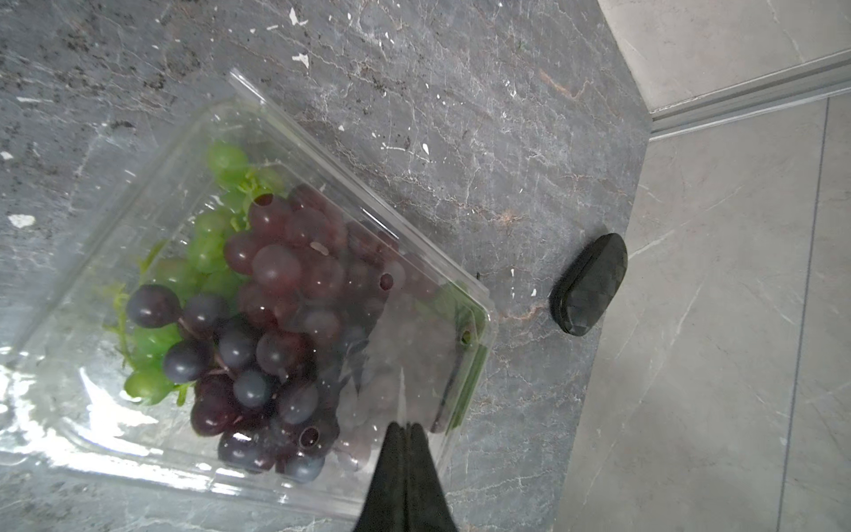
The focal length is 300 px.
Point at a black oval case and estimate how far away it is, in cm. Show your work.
Position in the image: (588, 285)
Edges: (569, 266), (612, 298)
Apparent size = √((612 - 569)² + (298 - 266)²) = 54 px
Actual size ≈ 6.6 cm
Distance from the camera = focal length · actual size / apparent size = 300 · 6.6 / 54 = 36.7 cm
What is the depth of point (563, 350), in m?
0.400
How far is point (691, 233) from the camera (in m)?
0.469
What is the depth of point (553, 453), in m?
0.398
